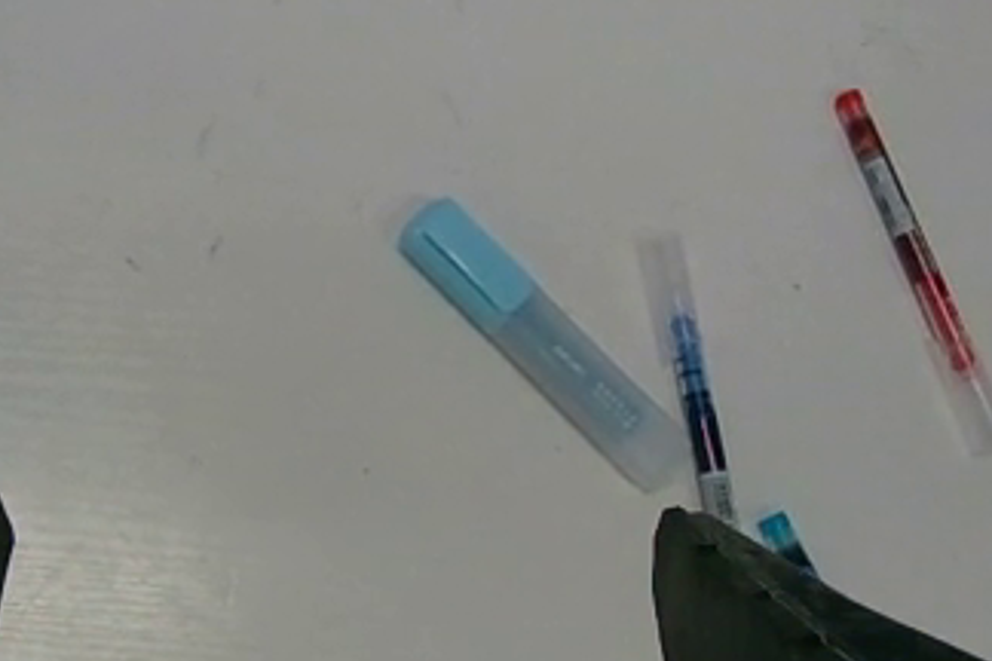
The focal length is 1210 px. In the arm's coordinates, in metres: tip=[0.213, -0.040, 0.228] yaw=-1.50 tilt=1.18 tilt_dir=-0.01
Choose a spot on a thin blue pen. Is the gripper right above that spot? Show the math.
Thin blue pen: pixel (665, 273)
Where the gripper would land: (205, 659)
Error right in the image ≈ 0.150 m
Error up in the image ≈ 0.134 m
Image right, in the arm's axes = (cos(yaw), sin(yaw)) = (cos(-1.50), sin(-1.50)) = (0.071, -0.997)
Image up, in the arm's axes = (-sin(yaw), cos(yaw)) = (0.997, 0.071)
Move = error right × image right + error up × image up = 0.150 × (0.071, -0.997) + 0.134 × (0.997, 0.071) = (0.144, -0.140) m
Goal = tip + move = (0.213, -0.040) + (0.144, -0.140) = (0.357, -0.180) m
Length of the move = √(0.144² + (-0.140)²) = 0.201 m
Lined up (within 0.02 m)? 0.201 ≥ 0.02, so no
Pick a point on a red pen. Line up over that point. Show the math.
Red pen: pixel (987, 429)
Where the gripper would land: (205, 659)
Error right in the image ≈ 0.270 m
Error up in the image ≈ 0.085 m
Image right, in the arm's axes = (cos(yaw), sin(yaw)) = (cos(-1.50), sin(-1.50)) = (0.071, -0.997)
Image up, in the arm's axes = (-sin(yaw), cos(yaw)) = (0.997, 0.071)
Move = error right × image right + error up × image up = 0.270 × (0.071, -0.997) + 0.085 × (0.997, 0.071) = (0.104, -0.263) m
Goal = tip + move = (0.213, -0.040) + (0.104, -0.263) = (0.317, -0.303) m
Length of the move = √(0.104² + (-0.263)²) = 0.283 m
Lined up before moving (within 0.02 m)? 0.283 ≥ 0.02, so no
